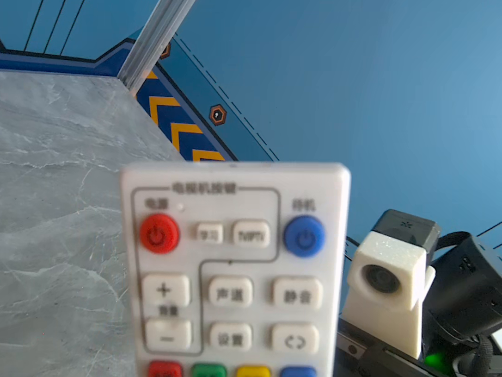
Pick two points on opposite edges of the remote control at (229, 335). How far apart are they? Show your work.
Real span ≈ 4.7 cm
Edges: (133, 335), (335, 335)
Span in pixels = 335 − 133 = 202 px
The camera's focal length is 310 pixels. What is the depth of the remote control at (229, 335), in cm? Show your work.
Distance = focal length × real span ÷ span in pixels = 310 × 4.7 ÷ 202 = 7.2 cm
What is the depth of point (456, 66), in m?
0.55
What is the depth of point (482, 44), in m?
0.53
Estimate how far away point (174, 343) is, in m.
0.07
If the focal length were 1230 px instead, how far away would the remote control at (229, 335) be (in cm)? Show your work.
Distance = focal length × real span ÷ span in pixels = 1230 × 4.7 ÷ 202 = 28.6 cm
